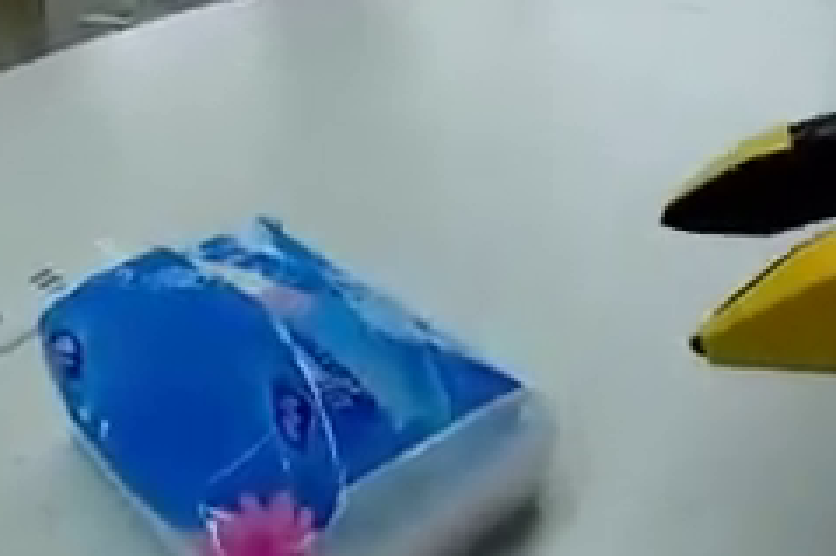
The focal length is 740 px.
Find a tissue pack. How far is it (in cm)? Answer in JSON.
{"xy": [320, 452], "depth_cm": 16.9}
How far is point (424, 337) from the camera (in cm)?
19.1
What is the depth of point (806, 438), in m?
0.234
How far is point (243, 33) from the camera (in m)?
0.795
